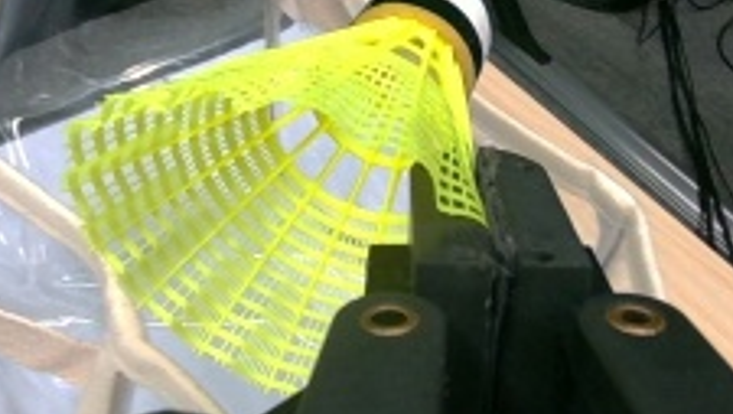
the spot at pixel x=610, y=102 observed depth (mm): 1400
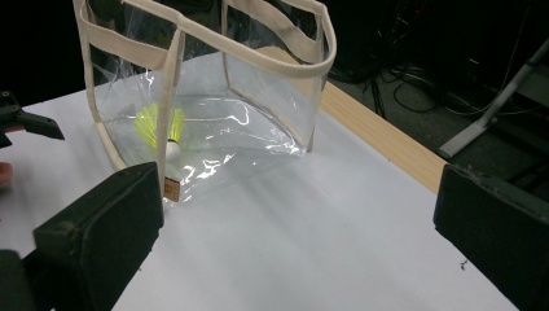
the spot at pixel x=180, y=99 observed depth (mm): 461
